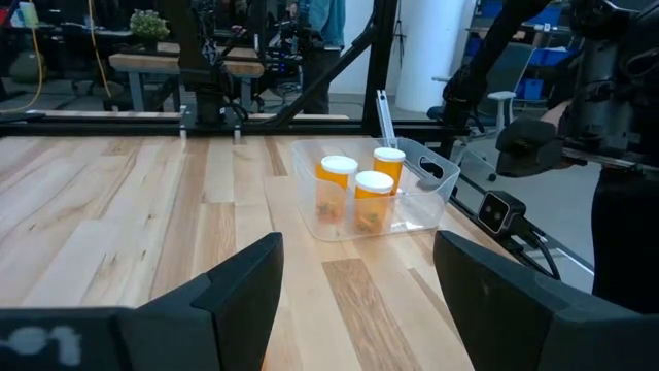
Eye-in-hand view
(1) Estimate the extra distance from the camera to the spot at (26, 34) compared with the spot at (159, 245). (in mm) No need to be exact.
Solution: The spot at (26, 34) sits 2710 millimeters further back.
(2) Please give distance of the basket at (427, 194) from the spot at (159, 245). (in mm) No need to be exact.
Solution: roughly 315 millimeters
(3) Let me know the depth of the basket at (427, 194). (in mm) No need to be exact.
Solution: I'd estimate 405 millimeters.
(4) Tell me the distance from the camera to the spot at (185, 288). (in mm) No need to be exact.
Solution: 69 millimeters from the camera.
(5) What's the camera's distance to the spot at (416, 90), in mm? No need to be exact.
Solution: It's roughly 3553 millimeters from the lens.
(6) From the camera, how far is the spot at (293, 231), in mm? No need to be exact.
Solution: 416 millimeters or so.
